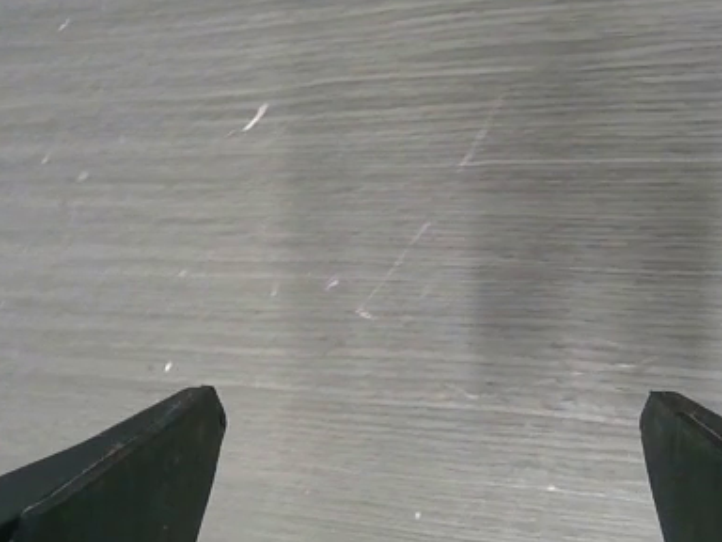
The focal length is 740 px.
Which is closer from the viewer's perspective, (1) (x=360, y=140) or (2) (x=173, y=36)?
(1) (x=360, y=140)

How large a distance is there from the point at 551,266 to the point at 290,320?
0.351ft

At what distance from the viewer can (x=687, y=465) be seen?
4.60 inches

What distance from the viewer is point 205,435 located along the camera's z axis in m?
0.15

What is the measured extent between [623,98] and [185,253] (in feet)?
0.61

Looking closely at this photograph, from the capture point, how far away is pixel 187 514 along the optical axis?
135 millimetres

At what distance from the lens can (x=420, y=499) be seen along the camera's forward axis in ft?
0.93

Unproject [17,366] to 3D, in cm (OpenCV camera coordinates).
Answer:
(-15.9, 4.5, 35.9)

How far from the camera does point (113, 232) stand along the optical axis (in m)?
0.33

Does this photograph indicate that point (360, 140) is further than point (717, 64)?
Yes

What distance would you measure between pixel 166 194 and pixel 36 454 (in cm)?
14.2

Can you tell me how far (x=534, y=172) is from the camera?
0.852 ft

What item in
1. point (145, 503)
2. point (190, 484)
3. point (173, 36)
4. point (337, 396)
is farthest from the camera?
point (173, 36)

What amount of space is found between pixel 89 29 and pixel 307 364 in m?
0.17

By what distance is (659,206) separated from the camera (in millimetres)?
243

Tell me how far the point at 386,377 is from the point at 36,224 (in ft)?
0.59

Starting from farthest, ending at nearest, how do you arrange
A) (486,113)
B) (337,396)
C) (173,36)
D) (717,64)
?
(173,36)
(337,396)
(486,113)
(717,64)

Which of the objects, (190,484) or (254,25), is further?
(254,25)

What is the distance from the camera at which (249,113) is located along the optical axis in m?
0.30

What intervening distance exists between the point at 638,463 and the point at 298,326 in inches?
5.53

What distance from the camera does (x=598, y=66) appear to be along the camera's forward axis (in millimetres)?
249

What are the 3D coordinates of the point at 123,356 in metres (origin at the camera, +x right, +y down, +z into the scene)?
(-0.104, 0.038, 0.335)

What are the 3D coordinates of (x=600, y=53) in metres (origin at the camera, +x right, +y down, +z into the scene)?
(0.082, -0.074, 0.249)
